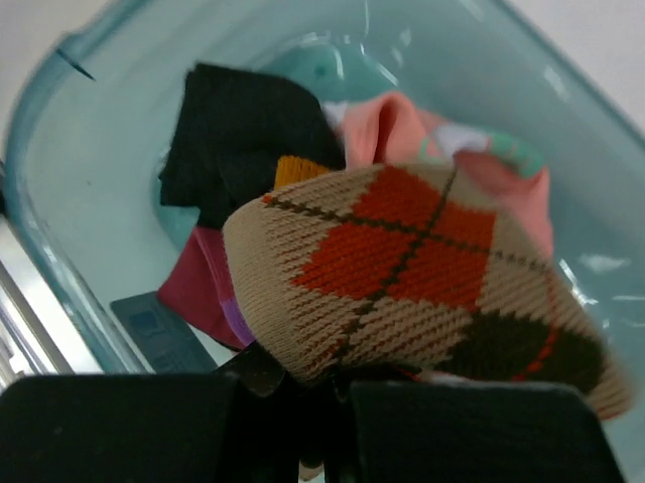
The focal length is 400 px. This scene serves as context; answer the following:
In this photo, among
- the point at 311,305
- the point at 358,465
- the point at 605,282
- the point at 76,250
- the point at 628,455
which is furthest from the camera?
the point at 76,250

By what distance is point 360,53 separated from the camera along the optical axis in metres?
0.26

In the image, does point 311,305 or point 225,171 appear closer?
point 311,305

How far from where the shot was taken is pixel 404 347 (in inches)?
3.02

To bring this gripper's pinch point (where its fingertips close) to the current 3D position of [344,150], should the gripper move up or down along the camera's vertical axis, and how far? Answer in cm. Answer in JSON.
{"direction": "up", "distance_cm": 7.0}

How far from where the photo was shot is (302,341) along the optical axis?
0.08 m

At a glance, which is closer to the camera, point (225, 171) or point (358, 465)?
point (358, 465)

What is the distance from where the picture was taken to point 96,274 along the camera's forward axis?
280 mm

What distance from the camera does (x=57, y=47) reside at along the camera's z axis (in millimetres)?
204

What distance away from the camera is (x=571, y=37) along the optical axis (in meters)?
0.25

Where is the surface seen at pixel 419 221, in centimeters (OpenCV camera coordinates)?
(2.3, -0.5, 9.2)

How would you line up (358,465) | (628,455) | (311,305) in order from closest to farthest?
1. (358,465)
2. (311,305)
3. (628,455)

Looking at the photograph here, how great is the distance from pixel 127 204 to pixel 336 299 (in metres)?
0.25

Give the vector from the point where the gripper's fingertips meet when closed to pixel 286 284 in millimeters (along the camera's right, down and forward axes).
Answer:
(-4, -12, -67)

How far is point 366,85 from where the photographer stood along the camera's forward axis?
262 mm

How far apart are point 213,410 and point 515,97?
20.7cm

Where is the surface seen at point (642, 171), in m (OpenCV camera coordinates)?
(0.134, -0.031, 0.164)

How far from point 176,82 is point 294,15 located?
0.283 ft

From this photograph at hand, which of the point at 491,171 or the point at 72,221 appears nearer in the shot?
the point at 491,171

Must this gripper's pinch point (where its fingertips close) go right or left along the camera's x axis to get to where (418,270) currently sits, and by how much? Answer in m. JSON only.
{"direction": "right", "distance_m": 0.024}

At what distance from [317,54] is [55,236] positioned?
23.0 cm

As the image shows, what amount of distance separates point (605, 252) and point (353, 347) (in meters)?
0.19

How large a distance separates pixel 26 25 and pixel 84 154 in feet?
0.43

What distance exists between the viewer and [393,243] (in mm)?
87

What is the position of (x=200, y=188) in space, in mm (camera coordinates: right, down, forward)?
(-74, -34, 237)

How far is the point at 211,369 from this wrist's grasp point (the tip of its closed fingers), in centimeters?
11.3

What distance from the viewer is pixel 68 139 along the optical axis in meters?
0.27
